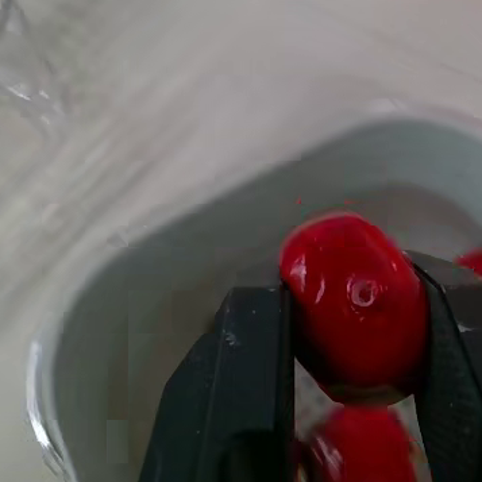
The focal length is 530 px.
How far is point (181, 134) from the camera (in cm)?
26.1
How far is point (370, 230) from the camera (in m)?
0.083
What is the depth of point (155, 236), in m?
0.146
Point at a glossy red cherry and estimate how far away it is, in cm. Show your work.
Position in the image: (357, 286)
Endpoints: (339, 213), (372, 388)
Span in pixels = sqrt((372 - 339)**2 + (388 - 213)**2) = 178 px
True span ~ 2.7 cm
Depth = focal length * true span / span in pixels = 530 * 2.7 / 178 = 8.0 cm
